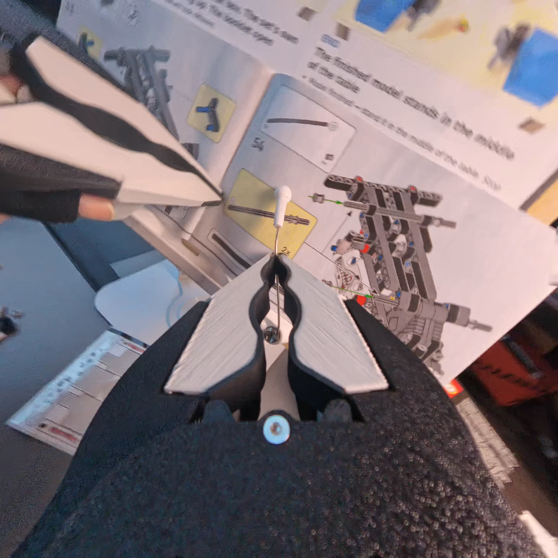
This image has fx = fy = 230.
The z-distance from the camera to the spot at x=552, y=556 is 149 mm.
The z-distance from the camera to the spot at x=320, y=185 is 137 mm.
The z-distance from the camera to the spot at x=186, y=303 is 321 mm.
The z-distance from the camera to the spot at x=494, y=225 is 112 mm.
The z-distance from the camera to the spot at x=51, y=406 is 212 mm.
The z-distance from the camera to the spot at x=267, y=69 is 141 mm.
